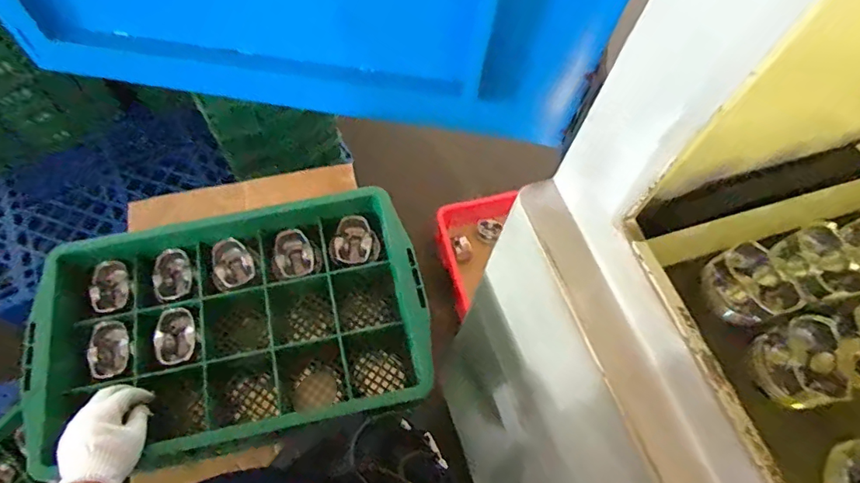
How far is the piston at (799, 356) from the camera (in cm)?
49.7
